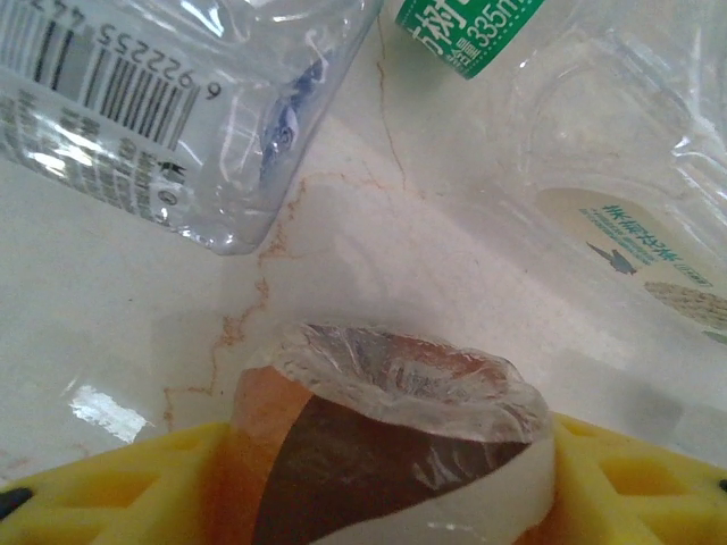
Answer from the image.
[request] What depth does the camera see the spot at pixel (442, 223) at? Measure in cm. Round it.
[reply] Around 11 centimetres.
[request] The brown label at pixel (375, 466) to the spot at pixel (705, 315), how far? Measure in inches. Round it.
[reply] Around 4 inches.
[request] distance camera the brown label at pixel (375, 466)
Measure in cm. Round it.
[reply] Around 6 centimetres.
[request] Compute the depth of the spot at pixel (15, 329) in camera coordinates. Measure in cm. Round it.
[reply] Around 10 centimetres.
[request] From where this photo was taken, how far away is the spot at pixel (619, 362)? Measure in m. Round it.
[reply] Around 0.13 metres.
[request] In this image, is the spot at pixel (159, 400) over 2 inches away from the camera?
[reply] Yes.
